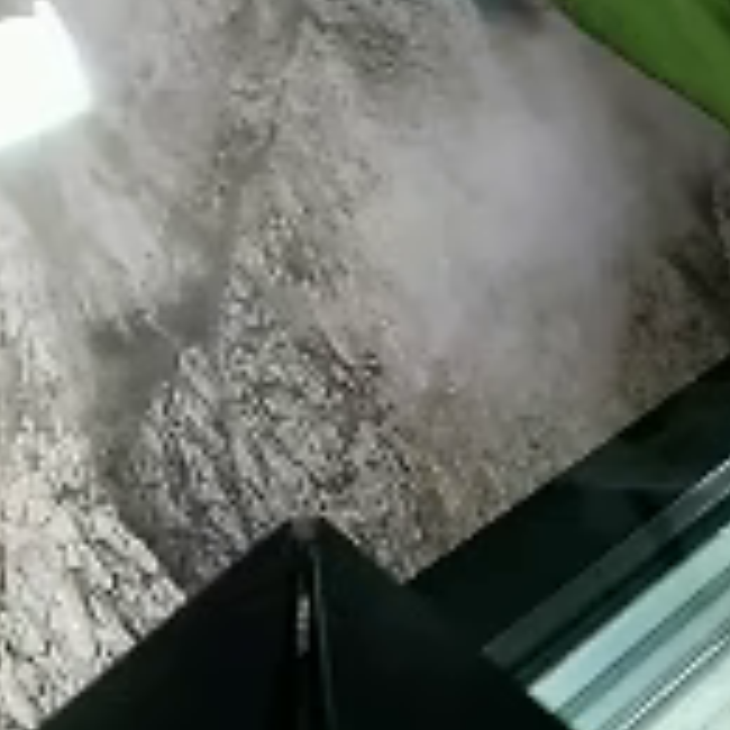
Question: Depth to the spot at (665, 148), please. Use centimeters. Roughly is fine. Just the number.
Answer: 65

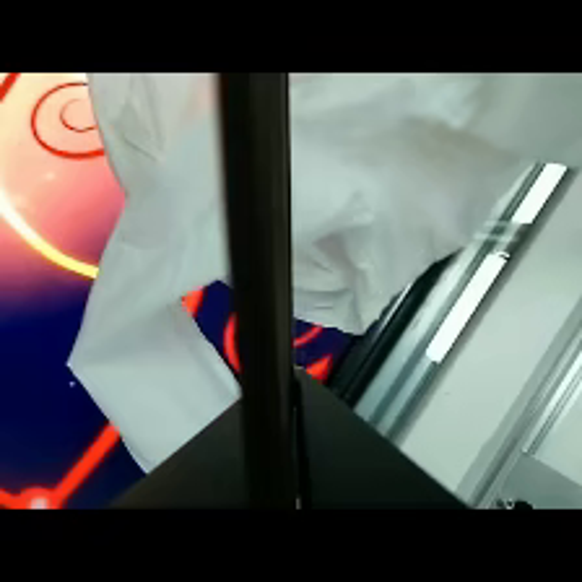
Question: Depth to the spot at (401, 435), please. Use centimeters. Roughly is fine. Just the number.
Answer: 45

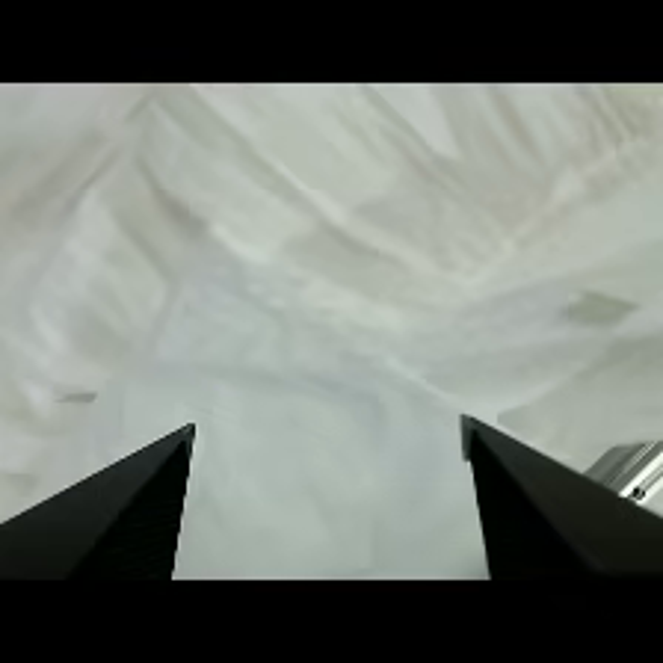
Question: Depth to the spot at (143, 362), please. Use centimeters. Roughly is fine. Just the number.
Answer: 33

